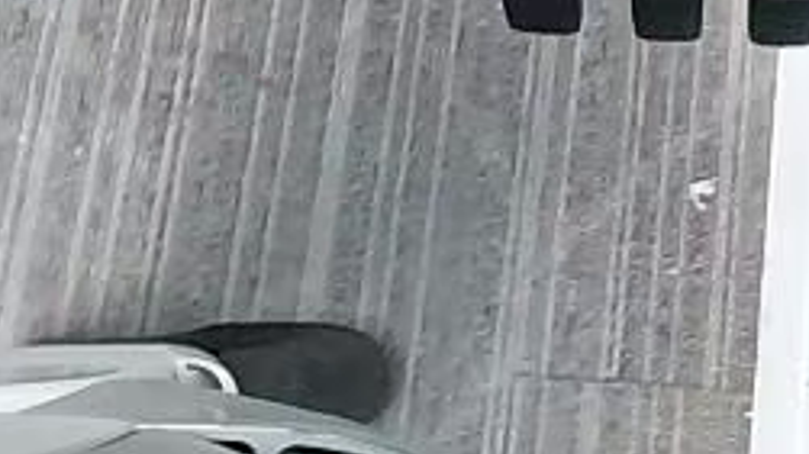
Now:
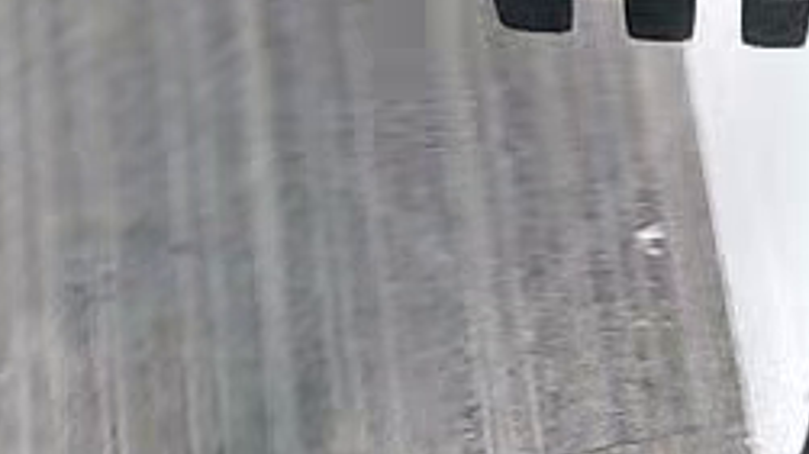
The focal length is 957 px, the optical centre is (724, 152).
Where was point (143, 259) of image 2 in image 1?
[227, 83]
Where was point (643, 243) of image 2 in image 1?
[692, 195]
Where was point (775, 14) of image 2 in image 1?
on the gripper
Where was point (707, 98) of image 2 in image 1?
[790, 69]
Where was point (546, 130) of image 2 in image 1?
[628, 61]
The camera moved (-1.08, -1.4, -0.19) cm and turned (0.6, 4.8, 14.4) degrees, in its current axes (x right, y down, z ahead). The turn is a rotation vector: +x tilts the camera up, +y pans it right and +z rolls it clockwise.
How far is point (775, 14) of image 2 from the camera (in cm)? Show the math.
Match in image 1: it moves with the camera, so can't triangulate
Depth ≈ 12.7 cm
